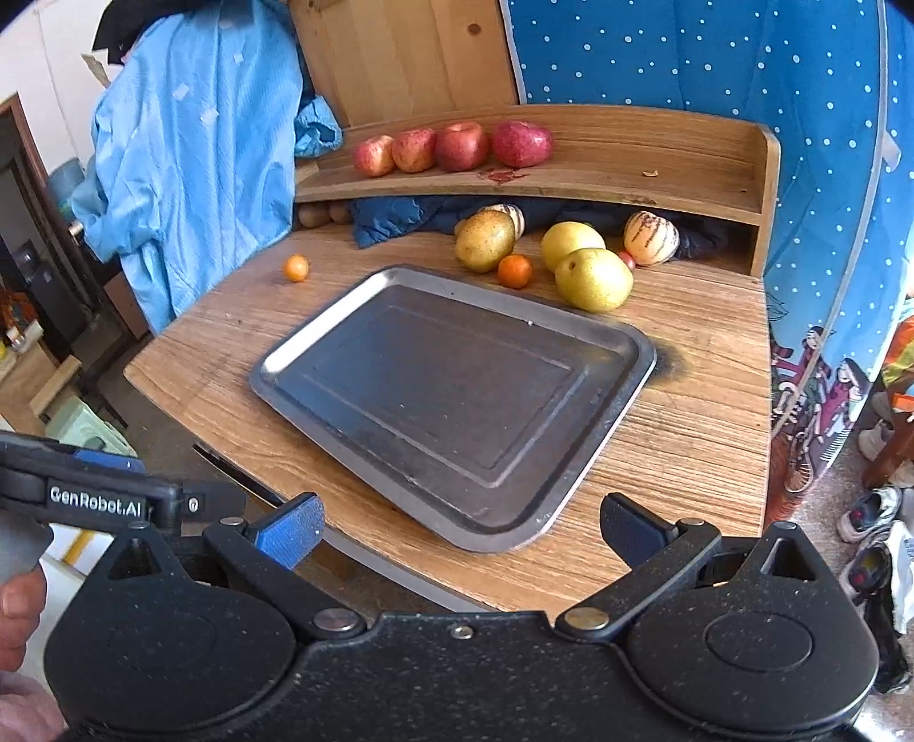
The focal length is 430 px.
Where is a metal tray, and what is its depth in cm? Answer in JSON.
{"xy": [474, 403], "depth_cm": 29.7}
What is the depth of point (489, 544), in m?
0.206
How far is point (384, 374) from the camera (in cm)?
33.9
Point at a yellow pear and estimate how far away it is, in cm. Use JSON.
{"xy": [592, 277], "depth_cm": 29.8}
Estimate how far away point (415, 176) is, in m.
0.495
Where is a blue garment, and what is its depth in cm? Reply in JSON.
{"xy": [201, 127], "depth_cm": 44.6}
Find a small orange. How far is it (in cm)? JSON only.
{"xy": [515, 269], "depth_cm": 37.1}
